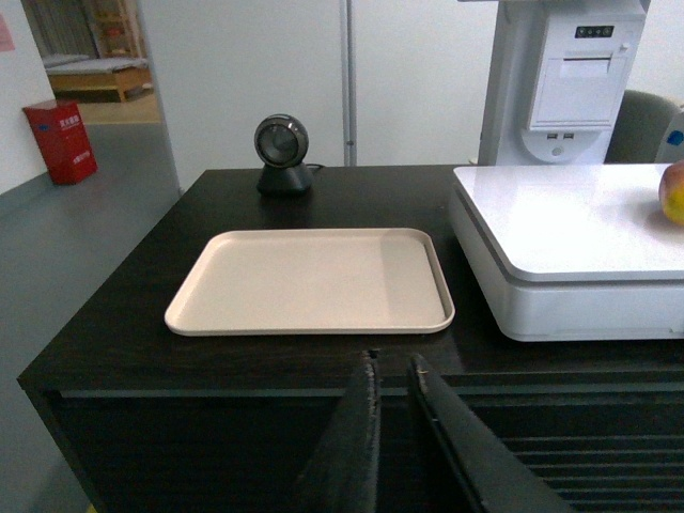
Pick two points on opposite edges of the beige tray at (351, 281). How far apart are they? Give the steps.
Actual size ≈ 30.1 cm
Edge pixels: (183, 283), (443, 280)
Apparent size = √((443 - 183)² + (283 - 280)²) = 260 px
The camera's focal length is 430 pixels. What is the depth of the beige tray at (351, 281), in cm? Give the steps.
Distance from the camera = focal length × actual size / apparent size = 430 × 30.1 / 260 = 49.8 cm
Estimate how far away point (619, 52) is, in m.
0.56
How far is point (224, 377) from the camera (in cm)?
39.1
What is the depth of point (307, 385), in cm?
39.2
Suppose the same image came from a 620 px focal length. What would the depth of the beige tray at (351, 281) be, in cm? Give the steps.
Distance from the camera = focal length × actual size / apparent size = 620 × 30.1 / 260 = 71.8 cm
